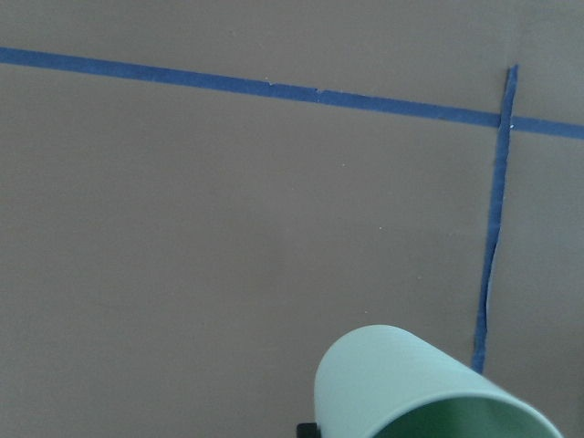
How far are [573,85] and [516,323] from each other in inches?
6.91

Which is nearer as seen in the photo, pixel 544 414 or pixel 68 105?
pixel 68 105

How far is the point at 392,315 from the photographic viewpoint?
11.53 inches

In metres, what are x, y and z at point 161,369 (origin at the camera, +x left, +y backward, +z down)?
(0.086, -0.279, 0.097)

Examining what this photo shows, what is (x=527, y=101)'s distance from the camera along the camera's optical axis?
30.0cm

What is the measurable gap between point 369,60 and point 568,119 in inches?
5.95

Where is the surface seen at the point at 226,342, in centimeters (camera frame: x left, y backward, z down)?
(4.4, -28.2, 8.1)

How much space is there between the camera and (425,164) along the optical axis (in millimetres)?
293

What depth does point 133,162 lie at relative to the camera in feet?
0.90

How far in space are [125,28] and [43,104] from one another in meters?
0.07

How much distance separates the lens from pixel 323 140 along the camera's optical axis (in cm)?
28.6

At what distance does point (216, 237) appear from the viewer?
0.28 m

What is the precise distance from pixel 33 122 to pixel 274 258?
6.93 inches

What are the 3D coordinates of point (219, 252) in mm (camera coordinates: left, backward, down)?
(48, -281, 20)

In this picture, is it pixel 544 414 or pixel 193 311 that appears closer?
pixel 193 311

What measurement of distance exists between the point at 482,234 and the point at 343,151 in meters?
0.11

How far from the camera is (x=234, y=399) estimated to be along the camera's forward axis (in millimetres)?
283

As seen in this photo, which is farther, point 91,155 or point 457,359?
point 457,359

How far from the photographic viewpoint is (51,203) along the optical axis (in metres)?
0.27

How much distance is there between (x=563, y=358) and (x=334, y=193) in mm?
205

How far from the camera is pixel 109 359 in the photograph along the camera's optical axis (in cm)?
27.5
